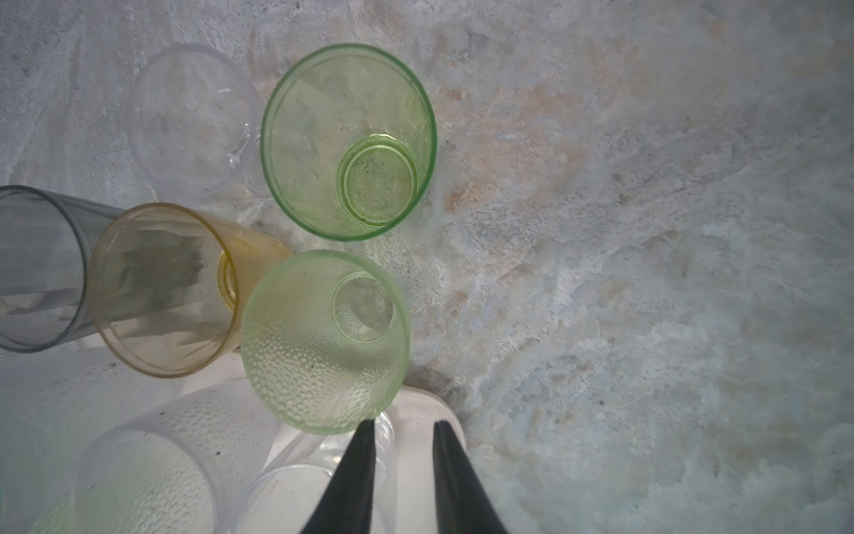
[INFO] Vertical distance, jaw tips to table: 4.3 in
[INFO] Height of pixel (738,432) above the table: 0.0 in
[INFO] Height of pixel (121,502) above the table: 3.3 in
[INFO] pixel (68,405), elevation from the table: 3.0 in
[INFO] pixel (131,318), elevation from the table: 2.6 in
